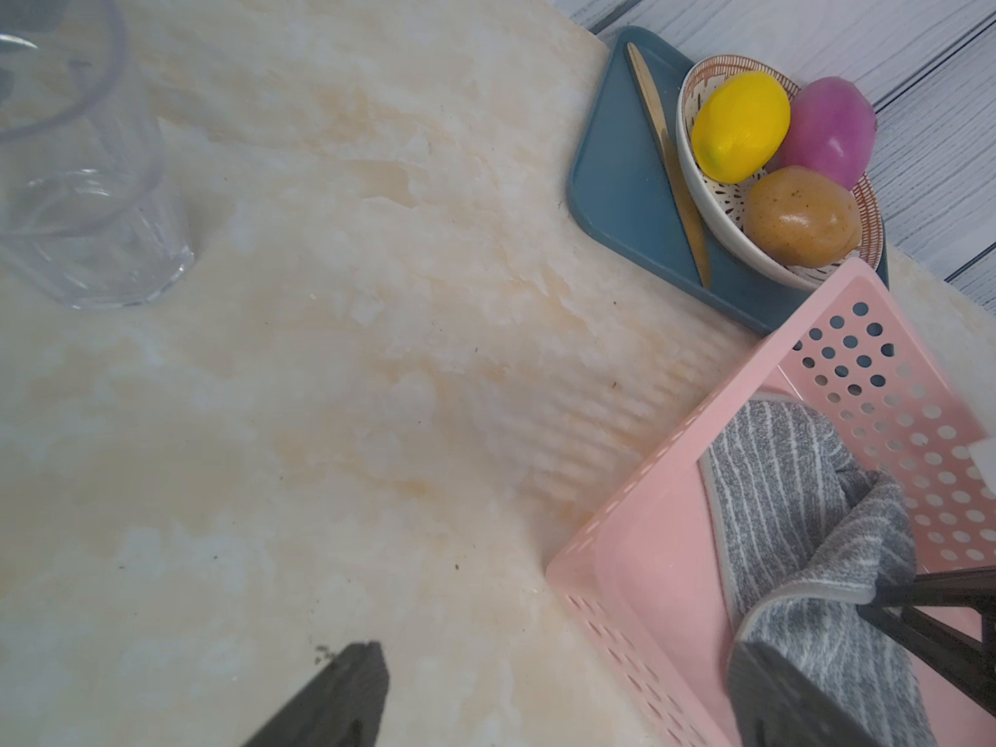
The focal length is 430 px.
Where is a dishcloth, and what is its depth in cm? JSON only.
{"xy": [801, 495], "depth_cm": 28.2}
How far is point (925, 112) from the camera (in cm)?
37.4
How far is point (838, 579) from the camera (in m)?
0.238
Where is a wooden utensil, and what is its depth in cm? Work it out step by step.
Pixel: (670, 152)
Edge pixels: (633, 44), (711, 281)
Apparent size = sqrt((711 - 633)**2 + (281 - 44)**2) = 250 px
Actual size ~ 20.4 cm
Distance from the camera = focal length * actual size / apparent size = 430 * 20.4 / 250 = 35.1 cm
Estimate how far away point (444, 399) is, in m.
0.222
